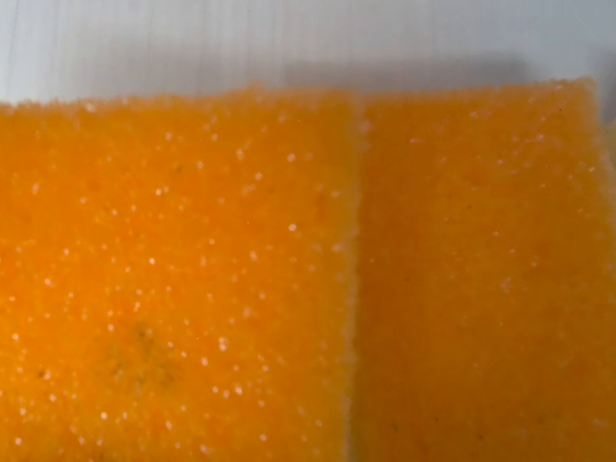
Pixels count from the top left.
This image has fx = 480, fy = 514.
* **depth to the point at (29,385) (mm):** 58
* **camera range to the point at (482,63) (mm):** 181
* **the point at (160,331) depth from viewpoint (mm):** 66
* **farther one between the point at (374,410) and the point at (526,228):** point at (526,228)
* **depth to the point at (604,54) (mm):** 191
